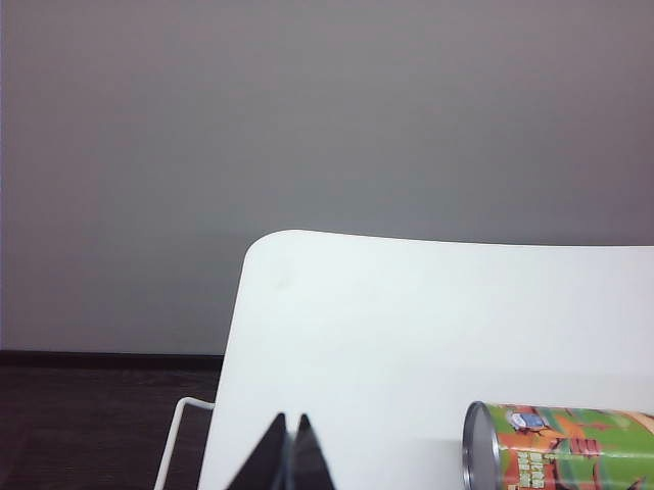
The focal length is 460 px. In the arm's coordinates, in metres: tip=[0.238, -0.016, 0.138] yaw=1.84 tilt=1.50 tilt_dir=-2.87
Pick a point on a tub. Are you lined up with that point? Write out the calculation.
Tub: pixel (556, 446)
Spot straight below the gripper: below the picture
Gap right in the picture ≈ 0.123 m
Gap up in the picture ≈ 0.089 m
Picture right, in the arm's axes = (cos(yaw), sin(yaw)) = (cos(1.84), sin(1.84)) = (-0.266, 0.964)
Picture up, in the arm's axes = (-sin(yaw), cos(yaw)) = (-0.964, -0.266)
Move = gap right × picture right + gap up × picture up = 0.123 × (-0.266, 0.964) + 0.089 × (-0.964, -0.266) = (-0.119, 0.095) m
Goal = tip + move = (0.238, -0.016) + (-0.119, 0.095) = (0.119, 0.079) m
Distance to move = √((-0.119)² + 0.095²) = 0.152 m
Lined up (within 0.02 m)? 0.152 ≥ 0.02, so no
